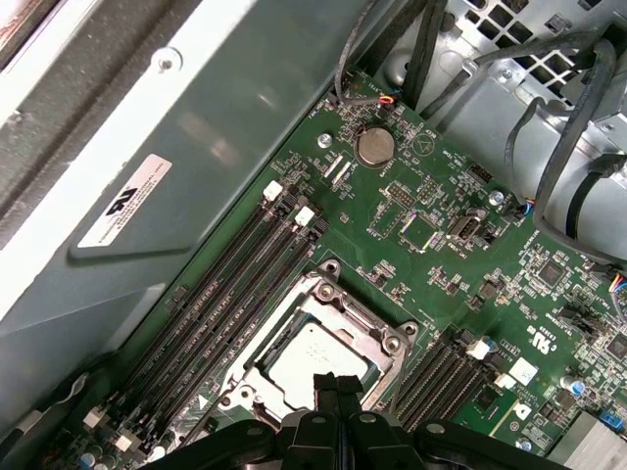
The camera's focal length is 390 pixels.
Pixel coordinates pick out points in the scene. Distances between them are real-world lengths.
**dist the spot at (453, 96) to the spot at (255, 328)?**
0.178 m

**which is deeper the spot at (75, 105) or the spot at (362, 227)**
The spot at (362, 227), I'd say.

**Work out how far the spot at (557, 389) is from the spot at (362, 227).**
Best guess: 0.145 m.

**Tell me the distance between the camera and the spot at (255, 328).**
Estimated at 0.212 m.

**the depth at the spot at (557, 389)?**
0.218 m from the camera.

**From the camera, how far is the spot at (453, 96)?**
Its depth is about 0.230 m.

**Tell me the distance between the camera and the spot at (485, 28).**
Approximately 0.216 m.

